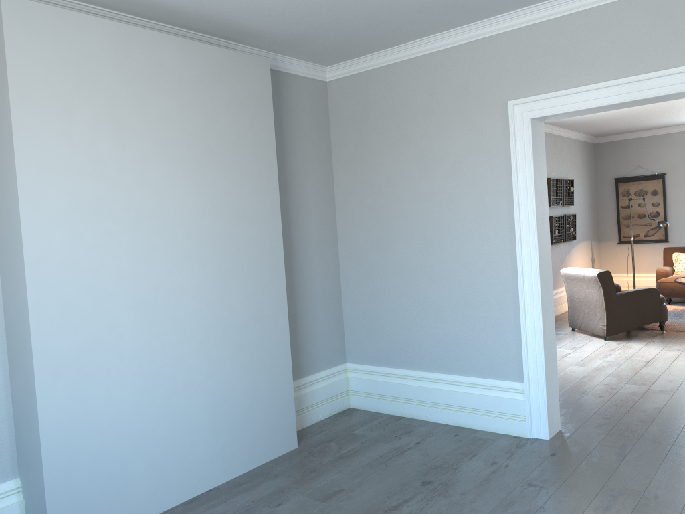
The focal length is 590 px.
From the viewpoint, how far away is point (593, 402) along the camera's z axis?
14.9 feet

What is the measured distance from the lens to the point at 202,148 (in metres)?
3.47

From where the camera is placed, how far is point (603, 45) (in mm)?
3470

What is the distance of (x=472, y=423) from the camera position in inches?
163

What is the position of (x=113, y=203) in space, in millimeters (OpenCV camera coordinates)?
(-1168, -252, 3025)

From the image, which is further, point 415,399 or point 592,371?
point 592,371

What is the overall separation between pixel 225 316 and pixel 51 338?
3.38 feet

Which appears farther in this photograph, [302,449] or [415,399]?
[415,399]

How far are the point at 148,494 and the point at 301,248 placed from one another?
2024mm

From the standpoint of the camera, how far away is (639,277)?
10065 millimetres

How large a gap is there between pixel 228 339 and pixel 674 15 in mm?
3108

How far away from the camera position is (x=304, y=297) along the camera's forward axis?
178 inches

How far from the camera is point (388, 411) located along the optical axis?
4.60 m

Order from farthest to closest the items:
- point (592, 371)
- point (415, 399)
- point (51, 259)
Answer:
point (592, 371) > point (415, 399) > point (51, 259)

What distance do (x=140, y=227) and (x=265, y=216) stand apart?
3.01 ft

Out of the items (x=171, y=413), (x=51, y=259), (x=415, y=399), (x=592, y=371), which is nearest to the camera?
(x=51, y=259)

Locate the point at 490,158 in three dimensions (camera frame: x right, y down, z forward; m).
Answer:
(0.99, -0.63, 3.97)

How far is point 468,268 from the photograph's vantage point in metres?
4.13

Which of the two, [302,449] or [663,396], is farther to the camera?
[663,396]

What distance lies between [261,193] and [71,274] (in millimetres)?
1336

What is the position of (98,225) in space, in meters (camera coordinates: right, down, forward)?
(-1.22, -0.14, 2.96)

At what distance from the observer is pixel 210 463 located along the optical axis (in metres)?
3.45

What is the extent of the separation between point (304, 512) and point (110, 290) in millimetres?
1515
